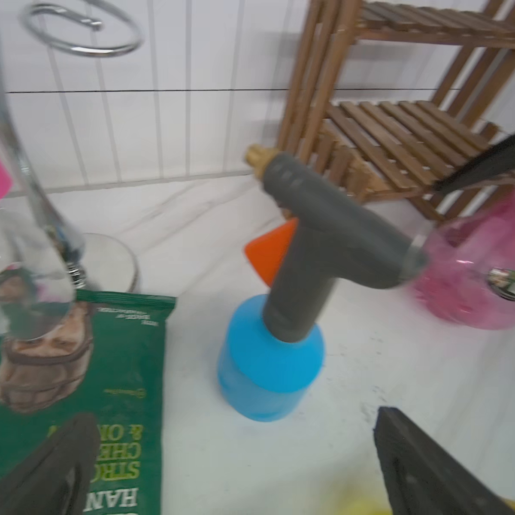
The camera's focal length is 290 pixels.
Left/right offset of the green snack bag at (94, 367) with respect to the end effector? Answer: That's 11.7cm to the left.
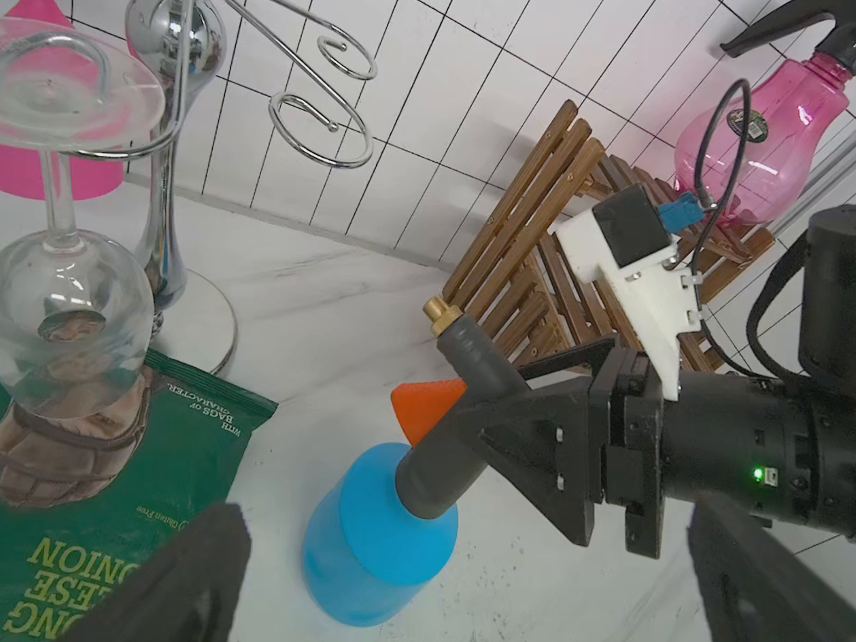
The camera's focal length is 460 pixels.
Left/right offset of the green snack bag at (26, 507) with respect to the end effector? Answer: That's 23.1cm to the left.
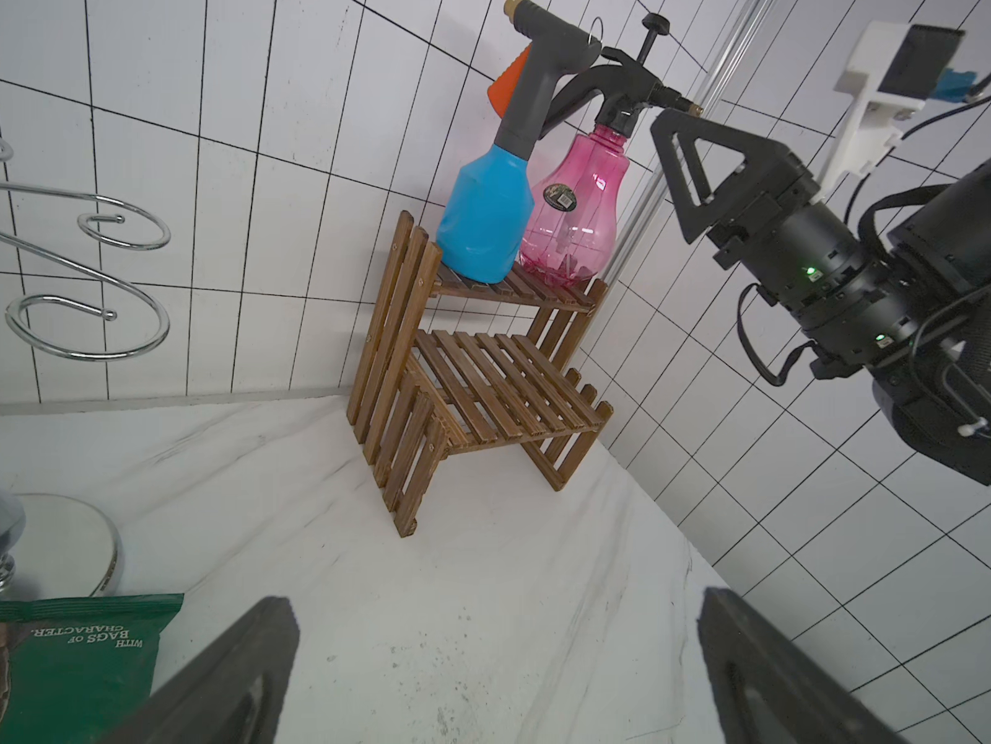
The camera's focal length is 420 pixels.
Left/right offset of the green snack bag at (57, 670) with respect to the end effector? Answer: That's 27.0cm to the left.
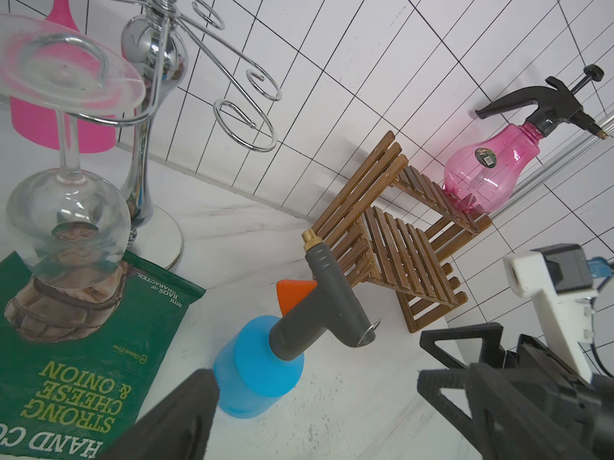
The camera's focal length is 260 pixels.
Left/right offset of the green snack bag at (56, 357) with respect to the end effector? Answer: That's 24.2cm to the left.
